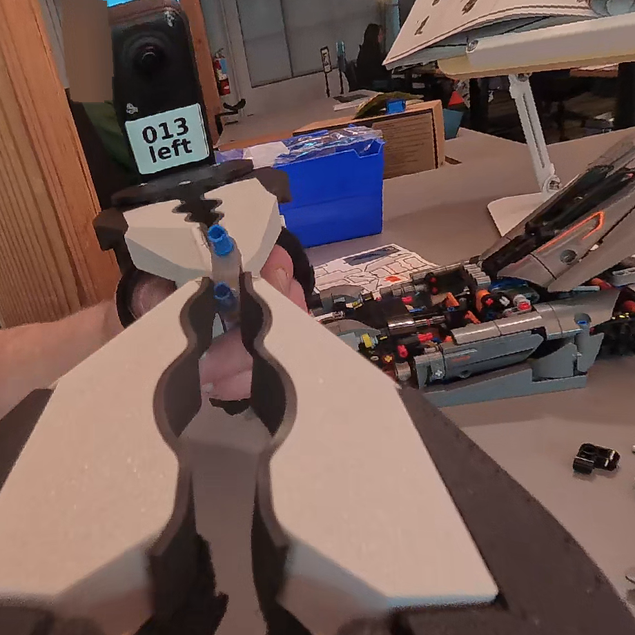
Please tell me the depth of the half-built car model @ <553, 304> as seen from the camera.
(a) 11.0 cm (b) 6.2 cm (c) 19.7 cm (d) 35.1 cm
d
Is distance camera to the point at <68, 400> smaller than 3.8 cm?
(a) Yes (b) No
b
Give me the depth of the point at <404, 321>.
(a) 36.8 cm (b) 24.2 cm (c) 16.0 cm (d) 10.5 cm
a
